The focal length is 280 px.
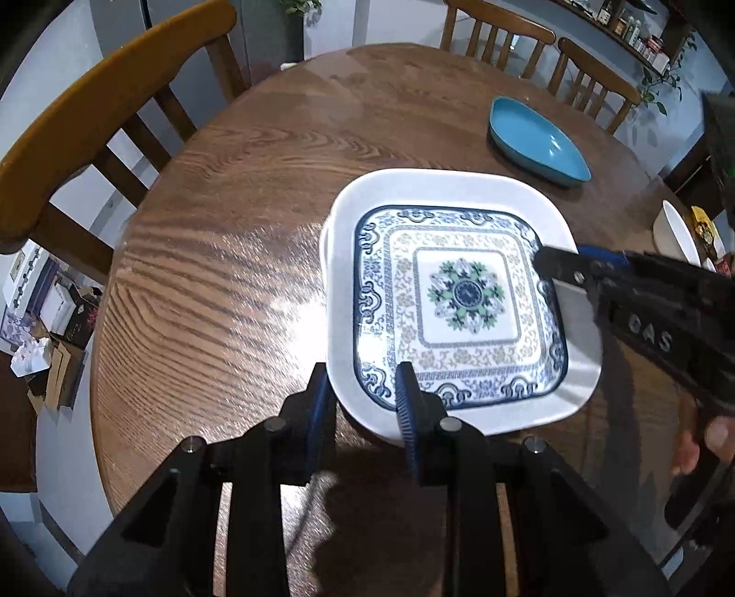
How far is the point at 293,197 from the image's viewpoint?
189 mm

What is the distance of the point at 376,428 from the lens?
0.365 feet

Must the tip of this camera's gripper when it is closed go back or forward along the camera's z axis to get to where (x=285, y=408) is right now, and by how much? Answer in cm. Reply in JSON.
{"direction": "back", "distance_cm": 4.5}

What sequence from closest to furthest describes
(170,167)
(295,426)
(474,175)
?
1. (295,426)
2. (474,175)
3. (170,167)

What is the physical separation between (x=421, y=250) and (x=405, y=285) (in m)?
0.024

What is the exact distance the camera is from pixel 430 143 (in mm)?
229

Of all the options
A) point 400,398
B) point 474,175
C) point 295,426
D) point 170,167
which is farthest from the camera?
point 170,167

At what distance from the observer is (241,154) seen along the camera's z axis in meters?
0.204

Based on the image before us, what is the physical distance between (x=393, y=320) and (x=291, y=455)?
0.087m

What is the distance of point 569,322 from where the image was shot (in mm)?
139

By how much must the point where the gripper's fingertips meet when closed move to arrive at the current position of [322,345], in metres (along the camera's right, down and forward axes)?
(-0.026, -0.010, 0.022)

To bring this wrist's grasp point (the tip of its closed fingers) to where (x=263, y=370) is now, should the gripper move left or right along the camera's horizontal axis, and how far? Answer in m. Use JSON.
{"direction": "left", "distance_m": 0.058}

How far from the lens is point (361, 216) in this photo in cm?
16.2

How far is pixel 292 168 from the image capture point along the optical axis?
0.659 feet

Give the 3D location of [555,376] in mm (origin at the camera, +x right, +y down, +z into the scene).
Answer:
(104, 43, 130)

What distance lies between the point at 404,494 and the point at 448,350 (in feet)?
0.271

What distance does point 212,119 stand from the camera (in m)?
0.227

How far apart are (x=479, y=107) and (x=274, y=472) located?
399 millimetres

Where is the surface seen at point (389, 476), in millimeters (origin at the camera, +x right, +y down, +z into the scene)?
(11, 93, 128)

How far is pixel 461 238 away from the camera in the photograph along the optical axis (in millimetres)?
160

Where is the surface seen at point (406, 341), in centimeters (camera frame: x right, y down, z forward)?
(1.8, 2.0, 13.7)

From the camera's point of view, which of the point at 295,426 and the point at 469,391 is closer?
the point at 295,426

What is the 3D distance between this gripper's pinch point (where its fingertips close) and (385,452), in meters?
0.046

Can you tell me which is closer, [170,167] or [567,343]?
[567,343]

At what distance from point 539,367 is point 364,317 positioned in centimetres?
10.0

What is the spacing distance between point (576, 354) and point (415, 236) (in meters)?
0.120

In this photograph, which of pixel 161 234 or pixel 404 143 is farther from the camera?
pixel 404 143
